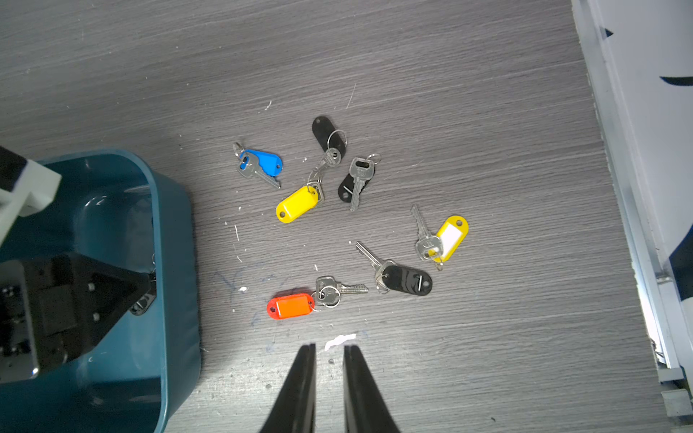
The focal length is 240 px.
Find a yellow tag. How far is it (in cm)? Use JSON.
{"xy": [301, 200], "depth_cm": 25.4}
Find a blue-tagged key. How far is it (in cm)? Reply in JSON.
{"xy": [270, 161], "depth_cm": 26.5}
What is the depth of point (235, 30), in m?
0.29
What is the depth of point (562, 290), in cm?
23.0
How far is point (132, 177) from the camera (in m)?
0.25
